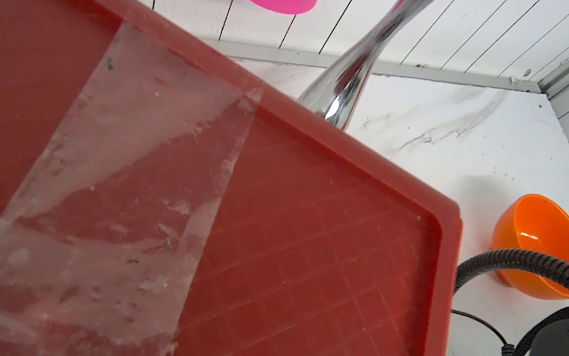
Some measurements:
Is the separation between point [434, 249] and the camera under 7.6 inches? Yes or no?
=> yes
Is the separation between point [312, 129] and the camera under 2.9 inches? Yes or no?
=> no
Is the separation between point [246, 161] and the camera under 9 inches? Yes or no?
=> yes
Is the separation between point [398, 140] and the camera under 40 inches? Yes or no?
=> yes
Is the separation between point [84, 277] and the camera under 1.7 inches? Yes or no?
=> no
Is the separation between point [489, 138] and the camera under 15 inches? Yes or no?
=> no
